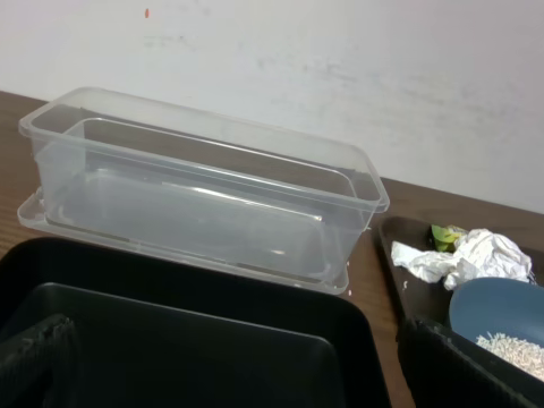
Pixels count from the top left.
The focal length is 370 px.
Operator: find the forward offset of the black tray located at (201, 338) from the fingertips along the gripper's axis
Robot: Counting only the direction the gripper points, the black tray located at (201, 338) is ahead of the jaw tips by 13.6 centimetres.
Operator: The black tray located at (201, 338) left of the gripper? (Y/N)
Robot: Y
